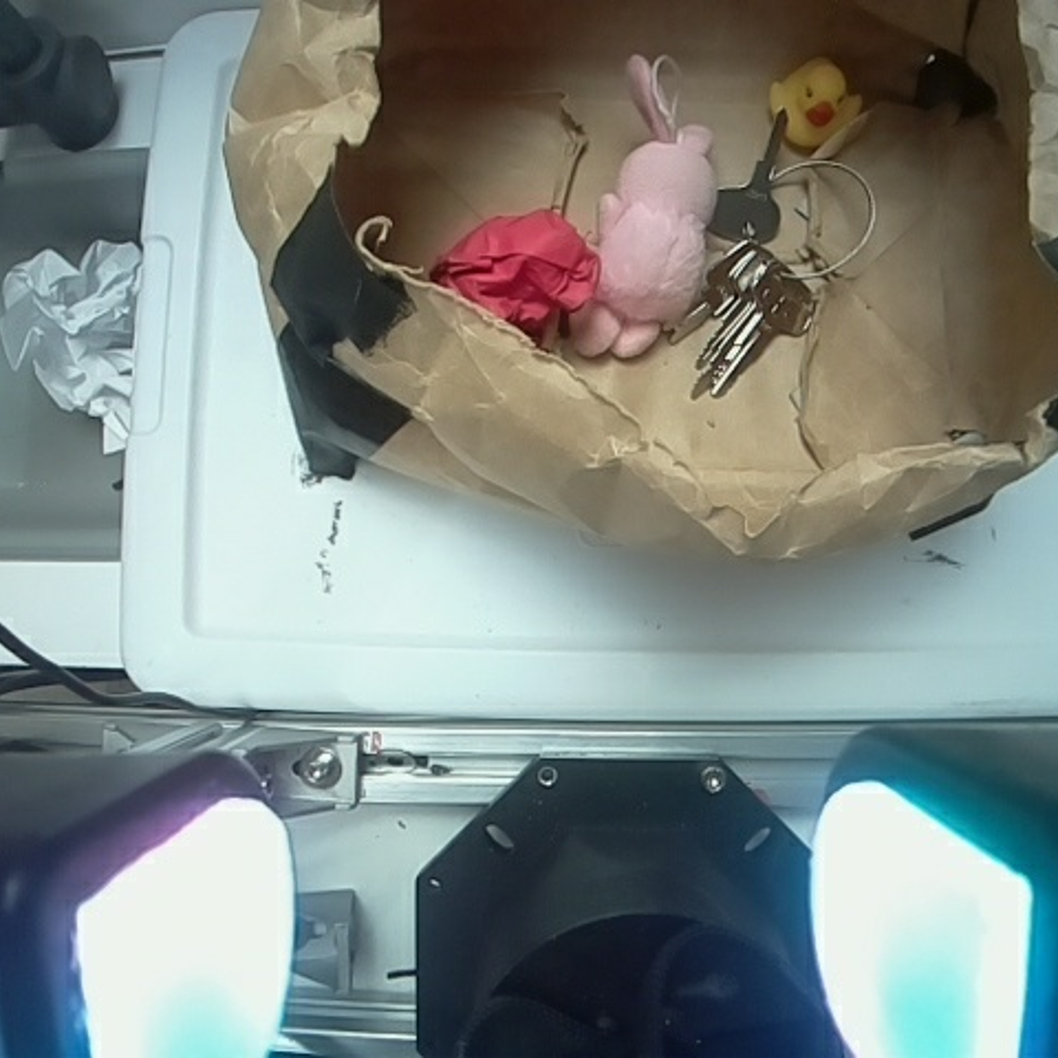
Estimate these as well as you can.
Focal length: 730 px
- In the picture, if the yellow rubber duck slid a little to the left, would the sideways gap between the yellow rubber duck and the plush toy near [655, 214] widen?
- No
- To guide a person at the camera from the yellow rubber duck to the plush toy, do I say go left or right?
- Left
